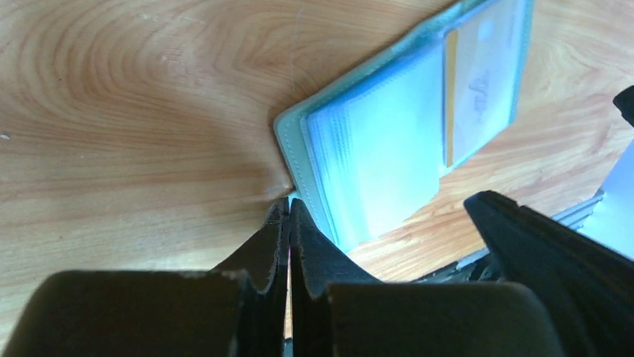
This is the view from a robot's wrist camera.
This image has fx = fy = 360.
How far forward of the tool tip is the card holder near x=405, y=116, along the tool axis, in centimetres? The along-axis distance from the fingertips to the card holder near x=405, y=116 works out to 3.7 cm.
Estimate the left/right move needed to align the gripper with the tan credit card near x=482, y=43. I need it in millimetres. For the fingers to line up with the tan credit card near x=482, y=43, the hand should shift 93 mm right.
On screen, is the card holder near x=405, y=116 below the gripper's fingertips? No.
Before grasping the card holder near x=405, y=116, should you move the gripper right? Yes
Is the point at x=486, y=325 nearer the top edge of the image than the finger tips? No.
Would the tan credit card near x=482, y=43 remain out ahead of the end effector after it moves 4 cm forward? Yes
